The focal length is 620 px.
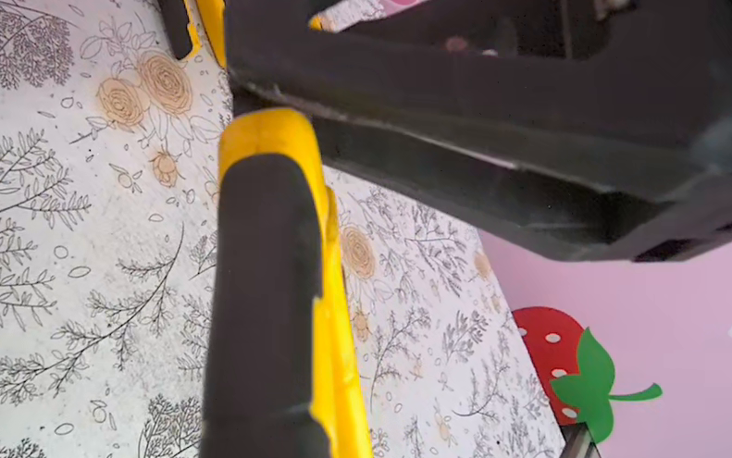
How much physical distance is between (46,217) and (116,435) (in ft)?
0.282

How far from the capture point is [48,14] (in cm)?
27.4

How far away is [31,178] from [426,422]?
0.289 metres

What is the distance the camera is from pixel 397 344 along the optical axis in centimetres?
42.8

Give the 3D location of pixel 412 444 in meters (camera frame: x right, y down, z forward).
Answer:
(0.026, 0.128, 0.400)

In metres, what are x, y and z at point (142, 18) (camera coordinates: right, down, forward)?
(-0.123, -0.106, 0.324)

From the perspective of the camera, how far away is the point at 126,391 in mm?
243

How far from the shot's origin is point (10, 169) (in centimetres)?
23.4

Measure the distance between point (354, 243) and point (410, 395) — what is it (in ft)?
0.332

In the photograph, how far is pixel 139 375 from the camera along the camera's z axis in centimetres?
25.1

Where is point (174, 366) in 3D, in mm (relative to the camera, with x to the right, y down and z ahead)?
(-86, 57, 268)

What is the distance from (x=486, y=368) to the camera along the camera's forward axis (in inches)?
20.55

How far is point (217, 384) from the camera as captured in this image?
69mm

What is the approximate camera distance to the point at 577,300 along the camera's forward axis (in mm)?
656

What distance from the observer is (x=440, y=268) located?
0.521 m

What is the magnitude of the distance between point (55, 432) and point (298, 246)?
18.5cm

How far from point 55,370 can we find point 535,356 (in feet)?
1.793
